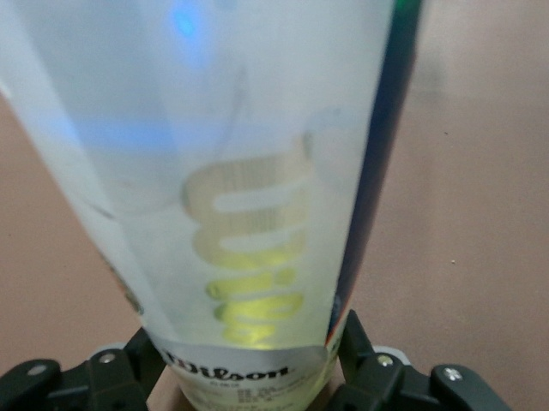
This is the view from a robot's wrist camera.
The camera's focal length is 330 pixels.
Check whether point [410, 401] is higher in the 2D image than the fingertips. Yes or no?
No.

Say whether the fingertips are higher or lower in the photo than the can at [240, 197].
Lower.

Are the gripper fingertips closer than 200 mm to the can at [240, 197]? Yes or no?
Yes.

